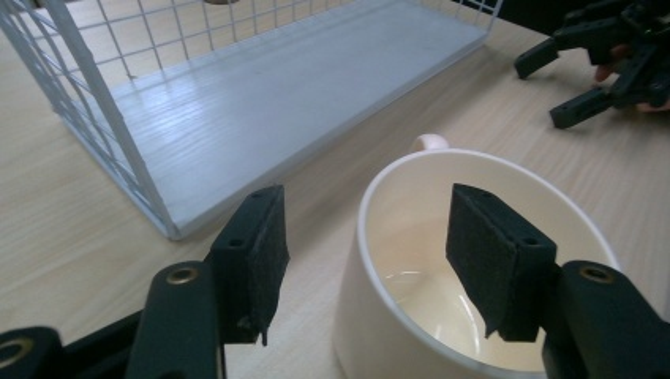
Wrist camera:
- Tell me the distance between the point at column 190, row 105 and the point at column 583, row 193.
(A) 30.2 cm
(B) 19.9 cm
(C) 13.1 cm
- (A) 30.2 cm
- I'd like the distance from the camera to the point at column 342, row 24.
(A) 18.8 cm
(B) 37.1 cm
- (B) 37.1 cm
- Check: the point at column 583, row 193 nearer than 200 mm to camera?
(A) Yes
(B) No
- (B) No
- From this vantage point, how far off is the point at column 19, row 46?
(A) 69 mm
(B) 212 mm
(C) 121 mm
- (B) 212 mm
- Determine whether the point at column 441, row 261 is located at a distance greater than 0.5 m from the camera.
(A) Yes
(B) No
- (B) No
